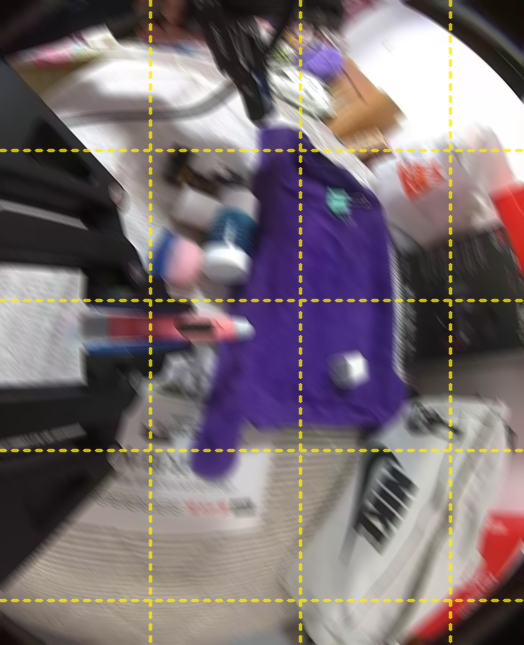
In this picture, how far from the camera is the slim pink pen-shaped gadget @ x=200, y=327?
118 mm
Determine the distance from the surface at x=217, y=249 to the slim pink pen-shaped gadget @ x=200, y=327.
78 mm
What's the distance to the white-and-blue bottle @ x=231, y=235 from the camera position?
175 mm
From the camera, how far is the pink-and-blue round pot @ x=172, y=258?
165 mm
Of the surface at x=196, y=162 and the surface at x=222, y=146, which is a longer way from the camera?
The surface at x=222, y=146
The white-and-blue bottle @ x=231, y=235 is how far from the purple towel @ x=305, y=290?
105 mm
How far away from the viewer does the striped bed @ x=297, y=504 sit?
211 mm
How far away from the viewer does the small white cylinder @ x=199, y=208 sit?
174 mm
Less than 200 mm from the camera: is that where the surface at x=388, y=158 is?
No
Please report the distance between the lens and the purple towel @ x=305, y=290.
247 mm
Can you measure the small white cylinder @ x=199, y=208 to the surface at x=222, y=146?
127 mm
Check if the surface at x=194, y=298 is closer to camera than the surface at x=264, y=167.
Yes
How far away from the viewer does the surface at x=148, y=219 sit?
175 mm
